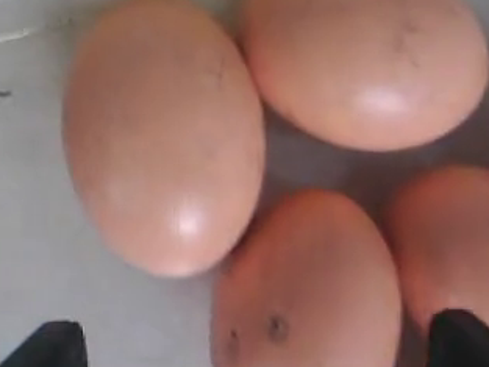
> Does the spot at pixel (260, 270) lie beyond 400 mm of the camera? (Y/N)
N
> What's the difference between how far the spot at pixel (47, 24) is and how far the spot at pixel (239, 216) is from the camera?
32 mm
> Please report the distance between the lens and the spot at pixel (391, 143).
171 mm
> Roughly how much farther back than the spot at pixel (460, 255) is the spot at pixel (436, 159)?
38 mm
